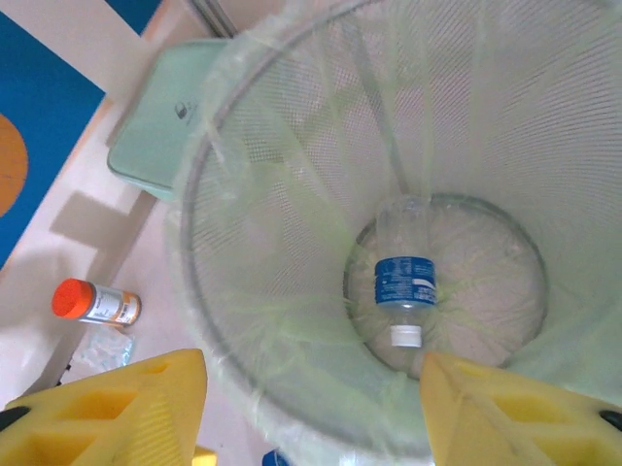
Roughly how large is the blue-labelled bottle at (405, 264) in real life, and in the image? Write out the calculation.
Physical span ≈ 16.9 cm
Edge pixels: (405, 196), (405, 346)
Span in pixels = 346 − 196 = 150 px
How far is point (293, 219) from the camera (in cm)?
33.1
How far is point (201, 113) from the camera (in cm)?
24.8
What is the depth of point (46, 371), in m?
0.630
